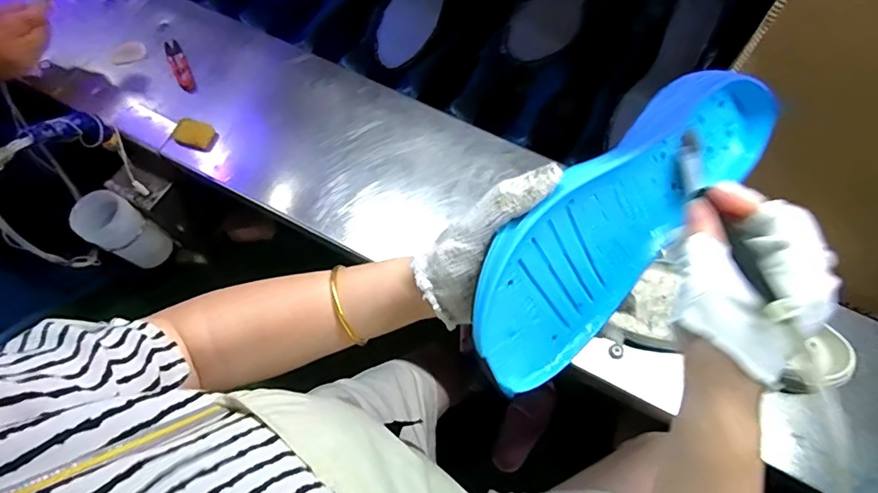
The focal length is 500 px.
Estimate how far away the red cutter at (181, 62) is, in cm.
72.3
